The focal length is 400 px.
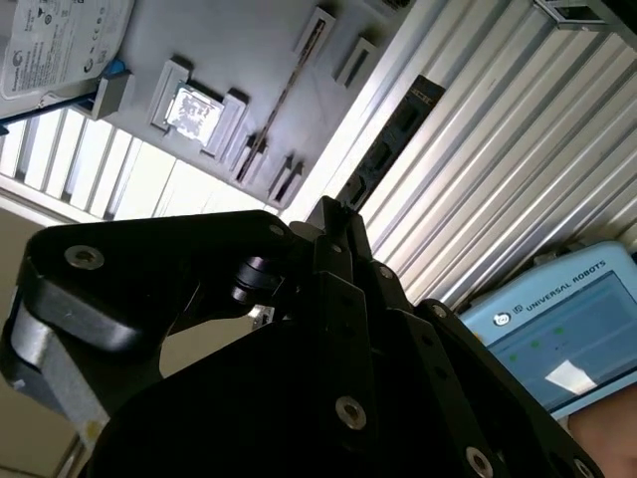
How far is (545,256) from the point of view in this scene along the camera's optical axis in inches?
14.79

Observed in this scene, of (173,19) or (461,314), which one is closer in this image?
(173,19)

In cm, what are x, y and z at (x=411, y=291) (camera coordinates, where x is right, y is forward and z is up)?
(9.9, 41.5, -5.6)

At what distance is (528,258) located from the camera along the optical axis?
1.299ft

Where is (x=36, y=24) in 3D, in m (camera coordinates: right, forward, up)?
(-0.139, 0.193, 0.106)

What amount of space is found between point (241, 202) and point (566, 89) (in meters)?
0.288

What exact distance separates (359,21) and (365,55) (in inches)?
1.18

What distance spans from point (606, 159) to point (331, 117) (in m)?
0.246

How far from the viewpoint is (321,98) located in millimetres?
311

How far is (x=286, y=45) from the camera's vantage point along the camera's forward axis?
0.956ft

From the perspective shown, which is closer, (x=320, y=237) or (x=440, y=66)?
(x=320, y=237)

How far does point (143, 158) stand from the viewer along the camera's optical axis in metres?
0.340

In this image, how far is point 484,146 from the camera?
1.106 ft

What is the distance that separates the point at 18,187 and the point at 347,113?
303mm

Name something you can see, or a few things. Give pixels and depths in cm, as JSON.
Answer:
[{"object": "ram", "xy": [288, 99], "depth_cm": 31.0}]

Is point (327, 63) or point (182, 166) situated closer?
point (327, 63)

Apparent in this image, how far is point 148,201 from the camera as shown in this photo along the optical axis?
0.361m

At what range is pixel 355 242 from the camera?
0.428ft
